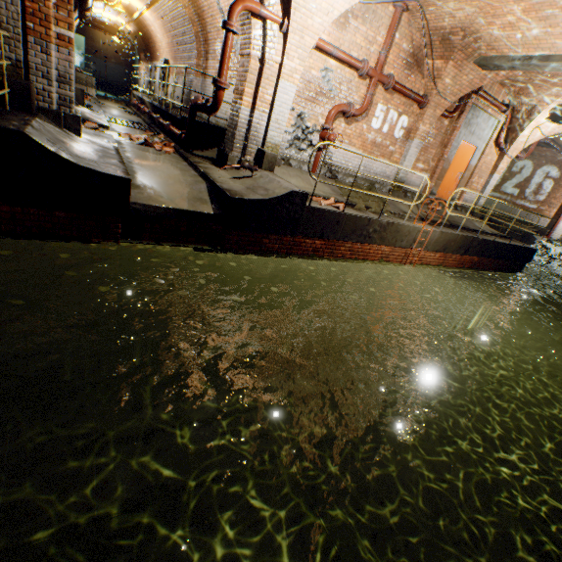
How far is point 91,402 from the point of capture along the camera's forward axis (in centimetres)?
639

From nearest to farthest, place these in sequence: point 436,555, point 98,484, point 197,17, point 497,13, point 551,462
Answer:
point 98,484 → point 436,555 → point 497,13 → point 551,462 → point 197,17

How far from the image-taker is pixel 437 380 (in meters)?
11.2

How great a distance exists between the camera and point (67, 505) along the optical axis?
5.20 m

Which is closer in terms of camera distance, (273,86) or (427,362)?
(273,86)

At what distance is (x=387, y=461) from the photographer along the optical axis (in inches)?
309

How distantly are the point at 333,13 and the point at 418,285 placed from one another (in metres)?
7.82

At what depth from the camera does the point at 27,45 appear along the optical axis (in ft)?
17.9

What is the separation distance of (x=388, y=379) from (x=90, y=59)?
116ft

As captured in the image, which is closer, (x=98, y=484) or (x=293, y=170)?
(x=98, y=484)

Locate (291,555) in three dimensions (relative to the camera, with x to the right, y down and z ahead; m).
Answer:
(0.19, 4.97, 5.52)

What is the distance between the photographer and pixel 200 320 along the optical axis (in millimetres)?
7356

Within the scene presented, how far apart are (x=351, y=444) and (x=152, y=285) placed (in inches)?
245

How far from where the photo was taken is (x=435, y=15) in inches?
299

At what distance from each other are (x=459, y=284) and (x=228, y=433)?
997 centimetres

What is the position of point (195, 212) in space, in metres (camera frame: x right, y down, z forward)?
(-1.59, -1.26, 5.98)

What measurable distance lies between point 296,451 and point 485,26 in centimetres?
1082

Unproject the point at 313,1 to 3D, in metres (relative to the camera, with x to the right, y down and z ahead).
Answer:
(0.68, -5.69, 6.53)

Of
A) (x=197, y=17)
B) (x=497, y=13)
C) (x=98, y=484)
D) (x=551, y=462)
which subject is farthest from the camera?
(x=197, y=17)

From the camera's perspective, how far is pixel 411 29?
8.34 metres

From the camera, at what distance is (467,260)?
11.2 meters

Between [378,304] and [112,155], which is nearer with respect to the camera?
[112,155]

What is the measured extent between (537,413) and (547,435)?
107 centimetres
